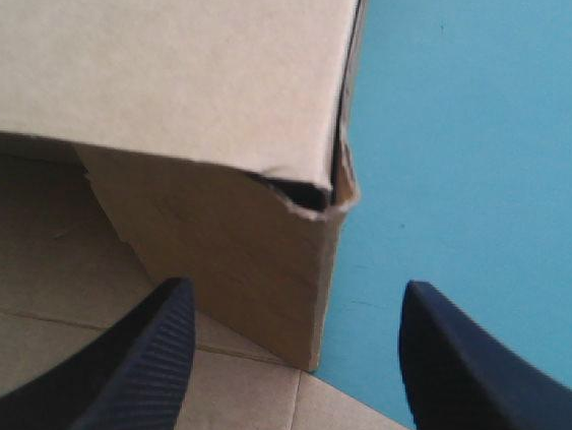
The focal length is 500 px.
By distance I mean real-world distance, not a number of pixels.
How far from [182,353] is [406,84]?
0.291 metres

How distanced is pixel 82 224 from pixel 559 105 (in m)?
0.326

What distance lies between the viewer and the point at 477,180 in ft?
1.055

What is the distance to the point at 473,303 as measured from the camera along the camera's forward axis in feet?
0.949

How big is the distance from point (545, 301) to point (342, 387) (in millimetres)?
125

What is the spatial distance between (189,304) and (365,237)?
0.668 feet

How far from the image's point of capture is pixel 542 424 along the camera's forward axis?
0.221 feet

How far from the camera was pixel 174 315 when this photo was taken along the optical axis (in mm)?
105

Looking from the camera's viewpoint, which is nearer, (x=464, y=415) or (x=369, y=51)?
(x=464, y=415)

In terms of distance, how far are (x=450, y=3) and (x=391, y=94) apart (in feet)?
0.326

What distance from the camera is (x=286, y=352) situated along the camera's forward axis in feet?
0.848

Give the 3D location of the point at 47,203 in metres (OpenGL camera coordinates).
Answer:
(-0.152, 0.007, -0.325)

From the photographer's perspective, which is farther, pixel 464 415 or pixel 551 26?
pixel 551 26

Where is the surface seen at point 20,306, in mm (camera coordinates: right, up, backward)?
(-153, -52, -298)

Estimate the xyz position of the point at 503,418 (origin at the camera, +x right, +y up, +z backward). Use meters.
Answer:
(0.029, -0.027, -0.070)

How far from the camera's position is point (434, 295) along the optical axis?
0.111m

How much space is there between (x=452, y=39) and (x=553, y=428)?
1.157ft

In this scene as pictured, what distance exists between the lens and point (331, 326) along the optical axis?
0.946ft

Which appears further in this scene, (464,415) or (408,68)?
(408,68)

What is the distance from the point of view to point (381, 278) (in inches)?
11.74

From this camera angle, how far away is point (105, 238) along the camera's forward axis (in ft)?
1.030
